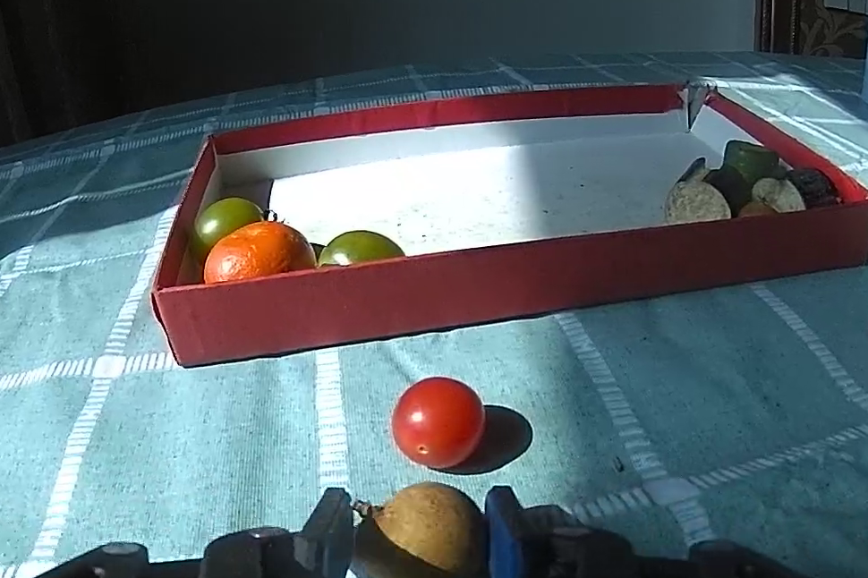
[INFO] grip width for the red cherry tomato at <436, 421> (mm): 25
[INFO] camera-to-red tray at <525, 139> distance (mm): 398
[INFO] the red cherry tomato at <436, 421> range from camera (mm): 181
